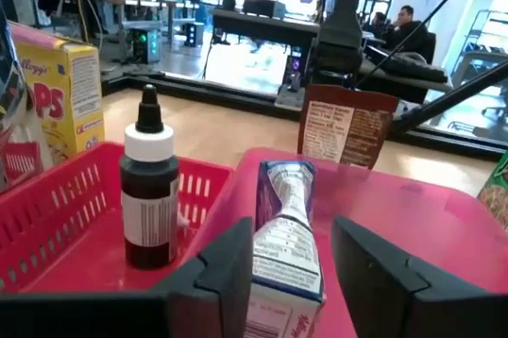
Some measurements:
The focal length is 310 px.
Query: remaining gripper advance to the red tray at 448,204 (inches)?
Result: 5.0 in
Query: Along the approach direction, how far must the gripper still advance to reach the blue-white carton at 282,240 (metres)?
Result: 0.022 m
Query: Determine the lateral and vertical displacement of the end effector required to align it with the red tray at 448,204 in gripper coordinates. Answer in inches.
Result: 5.6 in to the right and 2.1 in down
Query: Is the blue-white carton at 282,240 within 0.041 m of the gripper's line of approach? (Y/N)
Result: Y
